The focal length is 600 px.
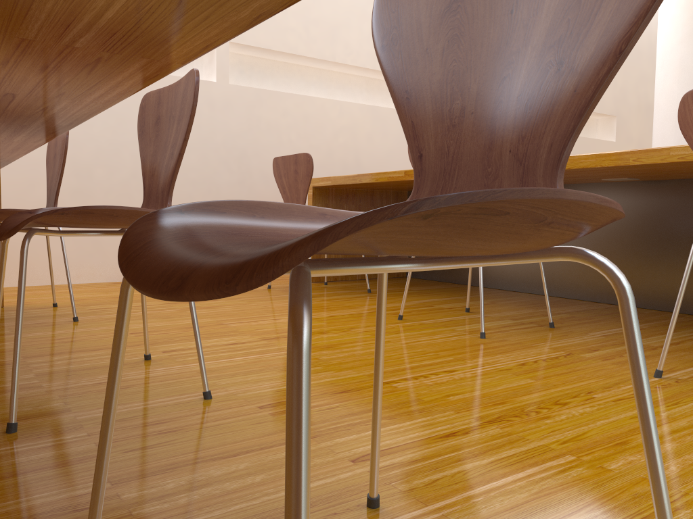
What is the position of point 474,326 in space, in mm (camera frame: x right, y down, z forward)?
(456, 239, 2132)

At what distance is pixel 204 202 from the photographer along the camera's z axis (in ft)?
2.00

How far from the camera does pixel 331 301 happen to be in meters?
2.72

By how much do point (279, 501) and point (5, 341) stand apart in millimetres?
1351

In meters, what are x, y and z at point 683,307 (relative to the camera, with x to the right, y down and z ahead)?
(1.40, 0.20, 2.49)

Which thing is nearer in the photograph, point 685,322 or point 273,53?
point 685,322

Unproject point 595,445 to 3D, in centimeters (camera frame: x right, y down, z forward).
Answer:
(42, 32, 102)

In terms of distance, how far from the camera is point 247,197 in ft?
12.7

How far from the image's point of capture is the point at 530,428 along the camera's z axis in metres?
1.09

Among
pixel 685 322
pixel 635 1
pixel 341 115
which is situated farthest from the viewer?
pixel 341 115

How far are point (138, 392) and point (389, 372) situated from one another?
1.92 ft

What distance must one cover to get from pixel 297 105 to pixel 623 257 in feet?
7.58

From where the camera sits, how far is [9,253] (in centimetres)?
311

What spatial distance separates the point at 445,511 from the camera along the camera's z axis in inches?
30.7

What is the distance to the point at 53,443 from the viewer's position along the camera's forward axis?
99 centimetres

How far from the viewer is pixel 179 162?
1264mm

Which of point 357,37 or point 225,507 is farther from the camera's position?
point 357,37

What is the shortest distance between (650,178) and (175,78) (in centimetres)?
261

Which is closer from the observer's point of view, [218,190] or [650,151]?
[650,151]

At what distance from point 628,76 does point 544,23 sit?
661 centimetres

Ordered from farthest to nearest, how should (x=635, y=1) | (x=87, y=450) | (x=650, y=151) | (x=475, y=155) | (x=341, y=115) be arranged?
(x=341, y=115), (x=650, y=151), (x=87, y=450), (x=475, y=155), (x=635, y=1)

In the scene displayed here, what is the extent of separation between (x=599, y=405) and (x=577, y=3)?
956 millimetres

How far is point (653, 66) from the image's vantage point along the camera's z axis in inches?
258
